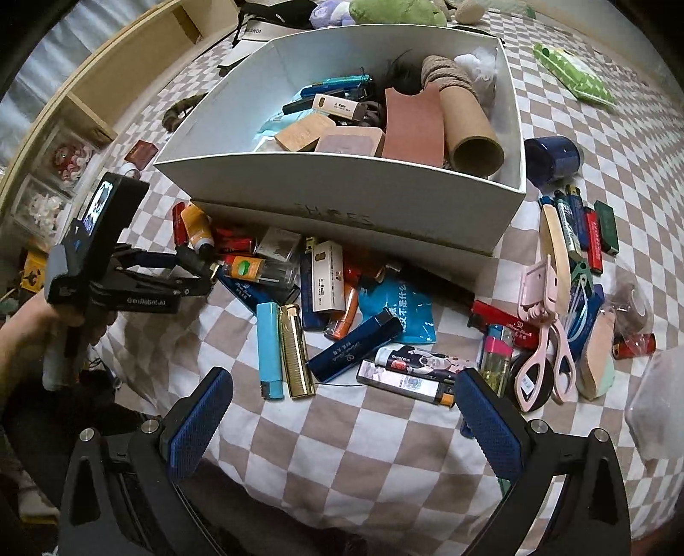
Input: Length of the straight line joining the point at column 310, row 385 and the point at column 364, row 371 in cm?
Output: ~4.6 centimetres
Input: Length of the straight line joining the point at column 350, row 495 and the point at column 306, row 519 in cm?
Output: ~5.8 centimetres
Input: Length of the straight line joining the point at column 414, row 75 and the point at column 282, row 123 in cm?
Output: ~17.1 centimetres
